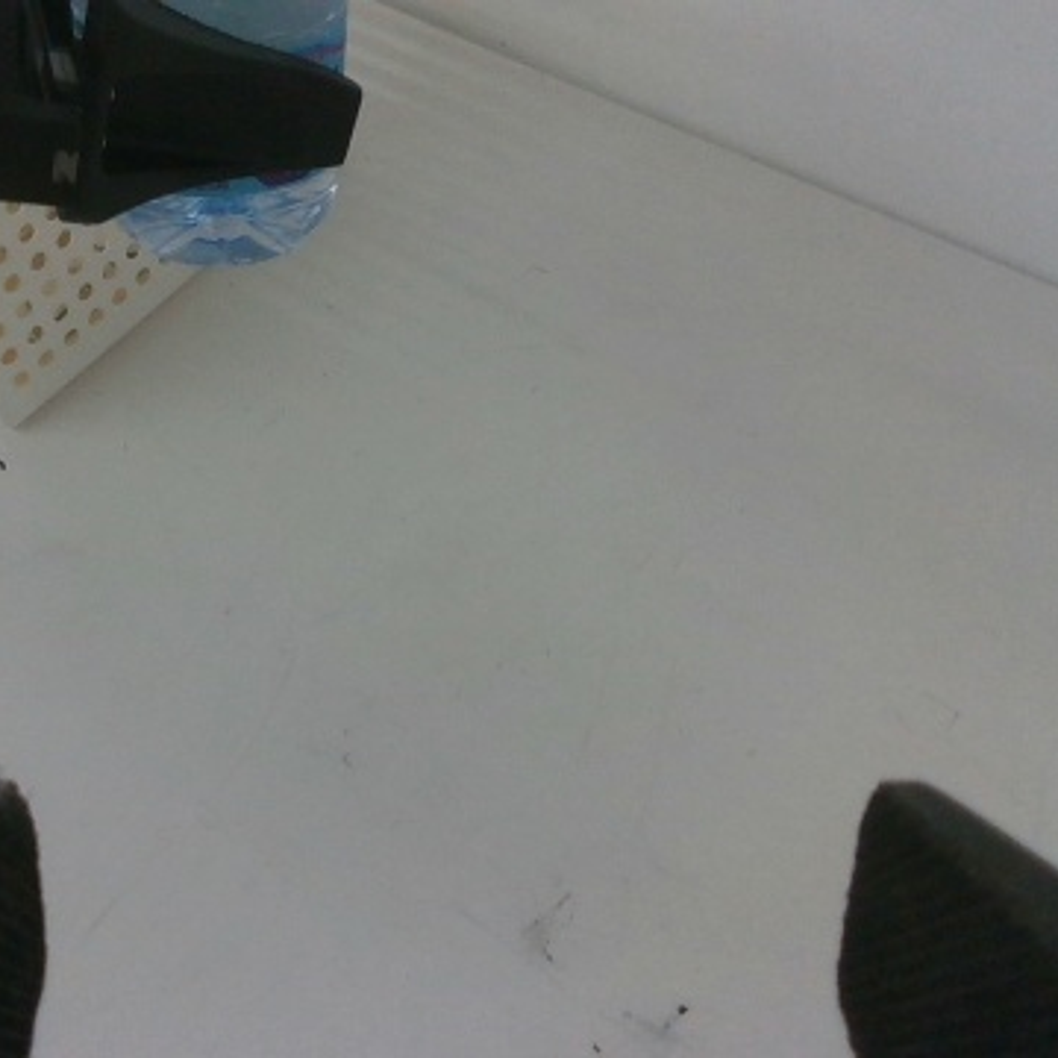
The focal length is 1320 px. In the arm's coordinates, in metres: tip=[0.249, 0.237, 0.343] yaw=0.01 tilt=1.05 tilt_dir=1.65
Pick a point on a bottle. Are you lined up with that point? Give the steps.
Bottle: pixel (230, 221)
Where the gripper would land if it went straight down: below the picture
Gap right in the picture: about -0.049 m
Gap up in the picture: about 0.210 m
Picture right, in the arm's axes = (cos(yaw), sin(yaw)) = (cos(0.01), sin(0.01)) = (1.000, 0.010)
Picture up, in the arm's axes = (-sin(yaw), cos(yaw)) = (-0.010, 1.000)
Move = gap right * picture right + gap up * picture up = -0.049 * (1.000, 0.010) + 0.210 * (-0.010, 1.000) = (-0.051, 0.210) m
Target = tip + move = (0.249, 0.237) + (-0.051, 0.210) = (0.198, 0.447) m
Distance to move = sqrt((-0.051)^2 + 0.210^2) = 0.216 m
Lined up (within 0.02 m)? 0.216 >= 0.02, so no
